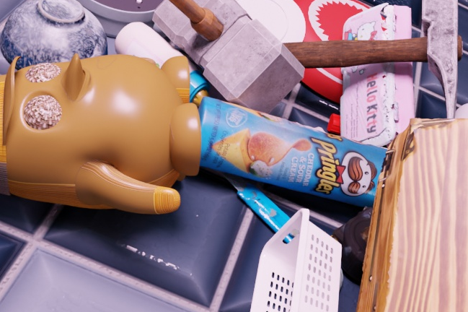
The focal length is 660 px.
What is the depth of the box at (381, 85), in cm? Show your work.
Edges: (378, 4), (378, 146)
True size parallel to the image plane ≈ 17.6 cm
Size in pixels = 146 - 4 = 142 px
Depth = focal length * true size / size in pixels = 660 * 17.6 / 142 = 81.8 cm
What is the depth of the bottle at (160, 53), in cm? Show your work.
Edges: (119, 31), (207, 91)
True size parallel to the image plane ≈ 12.1 cm
Size in pixels = sqrt((207 - 119)^2 + (91 - 31)^2) = 107 px
Depth = focal length * true size / size in pixels = 660 * 12.1 / 107 = 74.6 cm
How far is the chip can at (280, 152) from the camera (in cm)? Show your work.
Edges: (200, 130), (379, 179)
True size parallel to the image plane ≈ 20.0 cm
Size in pixels = sqrt((379 - 200)^2 + (179 - 130)^2) = 186 px
Depth = focal length * true size / size in pixels = 660 * 20.0 / 186 = 71.0 cm
